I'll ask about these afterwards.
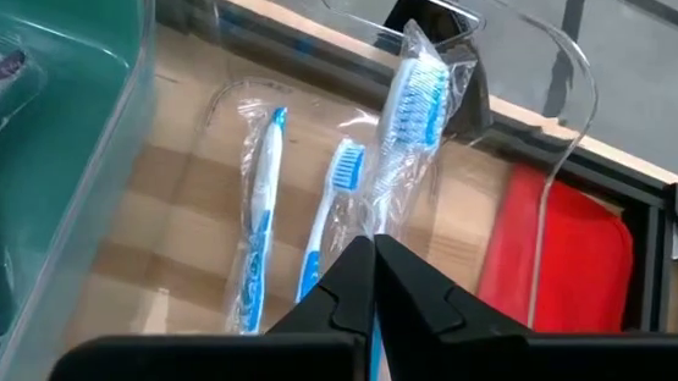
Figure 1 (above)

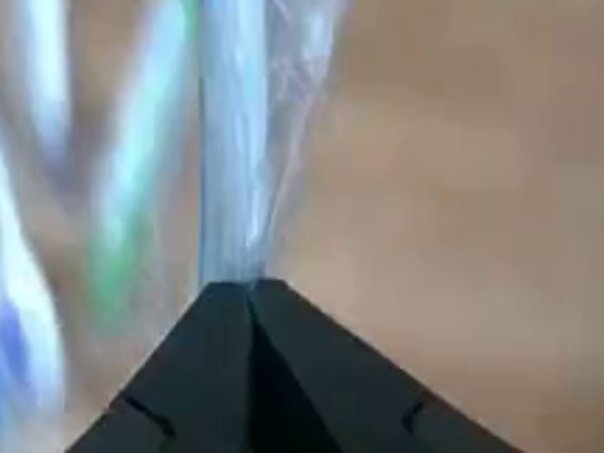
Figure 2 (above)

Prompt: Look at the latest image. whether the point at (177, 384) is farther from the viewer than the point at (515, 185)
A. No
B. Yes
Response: A.

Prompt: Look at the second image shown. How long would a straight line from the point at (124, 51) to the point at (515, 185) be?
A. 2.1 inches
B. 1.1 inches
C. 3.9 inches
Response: C.

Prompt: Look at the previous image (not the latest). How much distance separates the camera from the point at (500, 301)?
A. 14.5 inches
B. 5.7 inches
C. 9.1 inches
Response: C.

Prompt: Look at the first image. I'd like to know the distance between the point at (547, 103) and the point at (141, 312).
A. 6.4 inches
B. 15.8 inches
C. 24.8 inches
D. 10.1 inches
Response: D.

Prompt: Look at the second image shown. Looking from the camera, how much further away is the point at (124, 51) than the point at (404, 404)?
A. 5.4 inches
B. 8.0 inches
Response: A.

